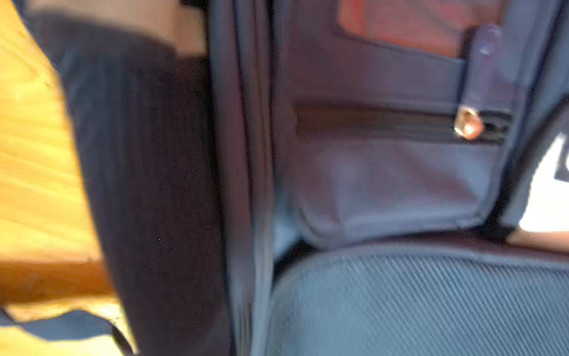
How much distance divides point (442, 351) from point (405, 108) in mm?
105

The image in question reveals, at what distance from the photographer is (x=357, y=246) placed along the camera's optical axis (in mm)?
135

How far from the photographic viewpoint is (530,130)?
13.5cm

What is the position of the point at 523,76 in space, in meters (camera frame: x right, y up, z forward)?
(0.101, 0.040, 0.131)

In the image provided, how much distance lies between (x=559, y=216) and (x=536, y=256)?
0.84 inches

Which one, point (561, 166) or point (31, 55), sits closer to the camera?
point (561, 166)

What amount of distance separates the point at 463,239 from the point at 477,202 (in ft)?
0.053

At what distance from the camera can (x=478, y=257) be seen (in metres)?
0.135

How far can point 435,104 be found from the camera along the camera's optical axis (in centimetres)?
13.2

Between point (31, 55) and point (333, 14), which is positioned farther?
point (31, 55)

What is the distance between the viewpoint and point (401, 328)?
0.463ft

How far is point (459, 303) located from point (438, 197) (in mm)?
47

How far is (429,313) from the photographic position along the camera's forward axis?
14.0 cm

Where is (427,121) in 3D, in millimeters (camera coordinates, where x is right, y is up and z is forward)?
(60, 22, 133)

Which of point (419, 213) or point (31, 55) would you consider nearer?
point (419, 213)

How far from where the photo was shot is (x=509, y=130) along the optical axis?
13.5cm

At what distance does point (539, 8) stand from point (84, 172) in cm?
16.9

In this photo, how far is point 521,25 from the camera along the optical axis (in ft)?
0.420

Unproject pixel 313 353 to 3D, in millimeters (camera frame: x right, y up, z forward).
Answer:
(14, -74, 145)
